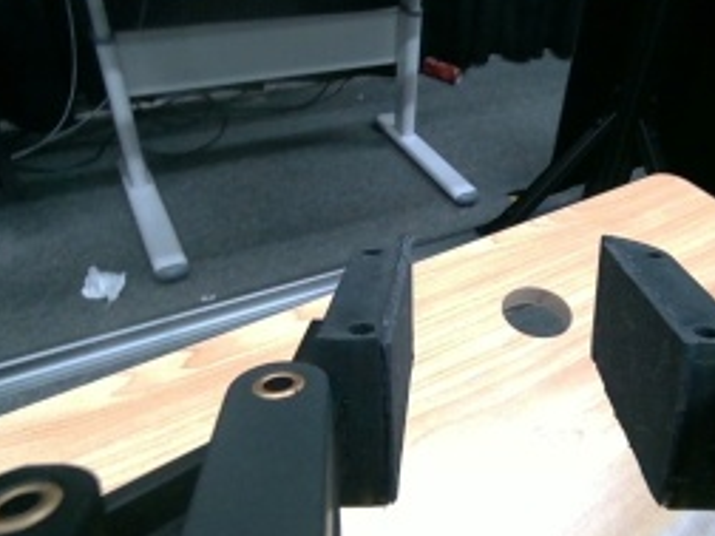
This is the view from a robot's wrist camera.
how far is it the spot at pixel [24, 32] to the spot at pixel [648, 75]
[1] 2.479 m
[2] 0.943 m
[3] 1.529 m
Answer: 3
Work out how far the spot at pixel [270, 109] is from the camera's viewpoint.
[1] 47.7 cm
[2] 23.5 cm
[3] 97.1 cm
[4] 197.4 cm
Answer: 4
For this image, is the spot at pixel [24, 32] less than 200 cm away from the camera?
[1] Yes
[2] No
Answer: 1
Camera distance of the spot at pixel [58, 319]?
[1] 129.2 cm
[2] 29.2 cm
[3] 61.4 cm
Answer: 1
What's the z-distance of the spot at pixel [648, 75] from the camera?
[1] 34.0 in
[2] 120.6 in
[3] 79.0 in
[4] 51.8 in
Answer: 4
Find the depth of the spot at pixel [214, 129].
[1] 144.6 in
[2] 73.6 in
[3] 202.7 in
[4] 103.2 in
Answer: 2
